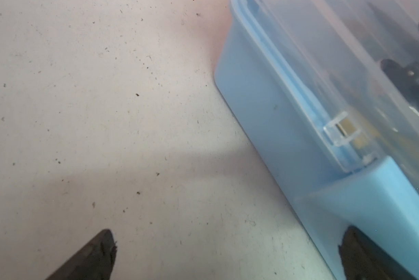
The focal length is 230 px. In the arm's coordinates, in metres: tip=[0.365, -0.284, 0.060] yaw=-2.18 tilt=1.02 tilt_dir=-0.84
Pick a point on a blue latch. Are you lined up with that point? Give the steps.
Blue latch: pixel (393, 195)
Where the gripper would land, going straight down: (196, 248)
Offset right in the image ≈ 0.046 m
Offset up in the image ≈ 0.013 m
Image right, in the arm's axes = (cos(yaw), sin(yaw)) = (cos(-2.18), sin(-2.18)) = (-0.572, -0.820)
Image up, in the arm's axes = (-sin(yaw), cos(yaw)) = (0.820, -0.572)
Move = offset right · image right + offset up · image up = 0.046 · (-0.572, -0.820) + 0.013 · (0.820, -0.572) = (-0.016, -0.045) m
New position = tip + move = (0.365, -0.284) + (-0.016, -0.045) = (0.349, -0.329) m
Length of the move = √((-0.016)² + (-0.045)²) = 0.048 m
Lined up (within 0.02 m)? 0.048 ≥ 0.02, so no
